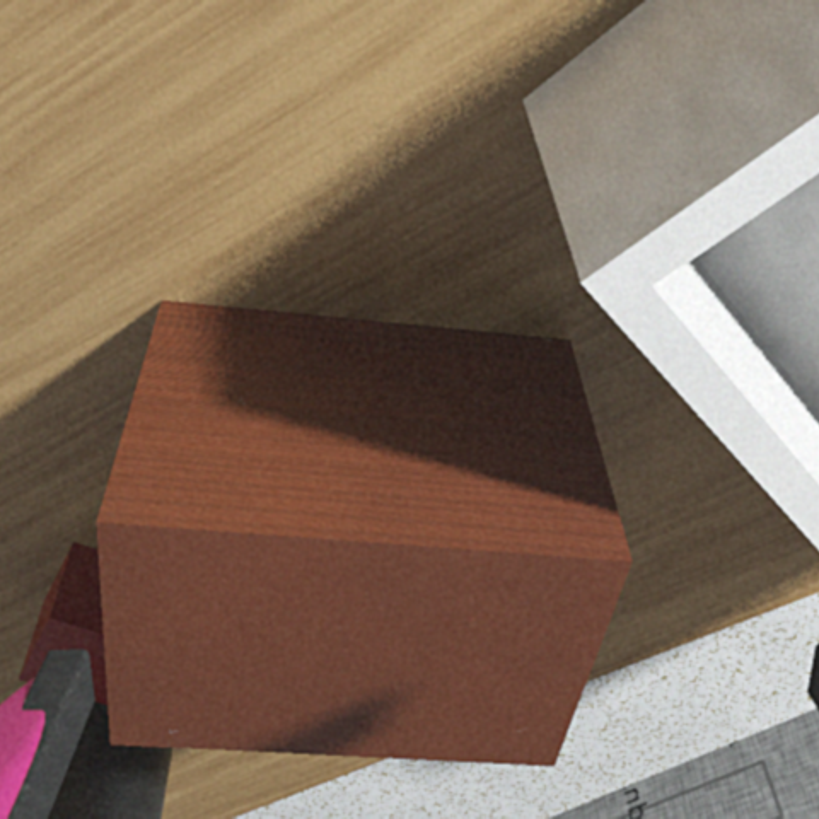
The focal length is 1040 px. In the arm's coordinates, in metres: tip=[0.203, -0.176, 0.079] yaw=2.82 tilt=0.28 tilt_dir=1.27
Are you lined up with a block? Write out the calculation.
Block: pixel (355, 541)
Going straight down, the gripper lands at: (422, 287)
Offset right in the picture ≈ -0.013 m
Offset up in the picture ≈ -0.008 m
Picture right, in the arm's axes = (cos(yaw), sin(yaw)) = (cos(2.82), sin(2.82)) = (-0.949, 0.316)
Picture up, in the arm's axes = (-sin(yaw), cos(yaw)) = (-0.316, -0.949)
Move = offset right × picture right + offset up × picture up = -0.013 × (-0.949, 0.316) + (-0.008) × (-0.316, -0.949) = (0.015, 0.003) m
New position = tip + move = (0.203, -0.176) + (0.015, 0.003) = (0.218, -0.173) m
Distance to move = √(0.015² + 0.003²) = 0.015 m
Lined up (within 0.02 m)? 0.015 < 0.02, so yes
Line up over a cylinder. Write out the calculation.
Cylinder: pixel (111, 777)
Going straight down, the gripper lands at: (422, 287)
Offset right in the picture ≈ -0.073 m
Offset up in the picture ≈ -0.114 m
Picture right, in the arm's axes = (cos(yaw), sin(yaw)) = (cos(2.82), sin(2.82)) = (-0.949, 0.316)
Picture up, in the arm's axes = (-sin(yaw), cos(yaw)) = (-0.316, -0.949)
Move = offset right × picture right + offset up × picture up = -0.073 × (-0.949, 0.316) + (-0.114) × (-0.316, -0.949) = (0.105, 0.085) m
New position = tip + move = (0.203, -0.176) + (0.105, 0.085) = (0.308, -0.091) m
Distance to move = √(0.105² + 0.085²) = 0.135 m
Lined up before moving (within 0.02 m)? 0.135 ≥ 0.02, so no
